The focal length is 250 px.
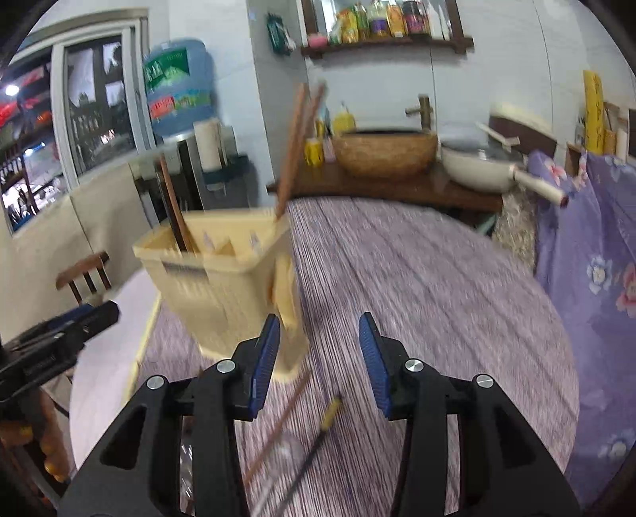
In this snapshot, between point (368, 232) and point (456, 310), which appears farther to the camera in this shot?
point (368, 232)

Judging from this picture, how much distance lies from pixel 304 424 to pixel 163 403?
17.2 cm

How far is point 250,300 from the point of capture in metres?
0.157

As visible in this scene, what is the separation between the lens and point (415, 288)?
1.046 ft

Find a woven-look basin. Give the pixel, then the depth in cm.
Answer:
(383, 153), 65.2 cm

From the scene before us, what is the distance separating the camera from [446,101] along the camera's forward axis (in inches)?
30.57

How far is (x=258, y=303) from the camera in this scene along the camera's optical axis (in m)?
0.161

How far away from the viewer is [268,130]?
0.806 metres

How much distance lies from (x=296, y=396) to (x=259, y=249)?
155mm

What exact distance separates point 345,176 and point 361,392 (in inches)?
28.49

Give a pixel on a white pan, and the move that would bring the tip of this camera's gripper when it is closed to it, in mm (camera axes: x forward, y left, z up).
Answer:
[482,169], offset (386, -437, 270)

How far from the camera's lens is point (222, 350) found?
235 mm

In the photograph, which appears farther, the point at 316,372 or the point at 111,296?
the point at 111,296

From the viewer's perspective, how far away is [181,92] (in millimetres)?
603

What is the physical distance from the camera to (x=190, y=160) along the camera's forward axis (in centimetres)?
69.1

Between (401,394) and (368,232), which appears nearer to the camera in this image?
(401,394)

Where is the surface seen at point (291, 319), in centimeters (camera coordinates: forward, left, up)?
(21.2, 2.4, -5.6)

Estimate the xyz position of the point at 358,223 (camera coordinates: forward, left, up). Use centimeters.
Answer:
(49.5, -8.2, 6.8)

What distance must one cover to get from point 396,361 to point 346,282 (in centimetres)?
26.7
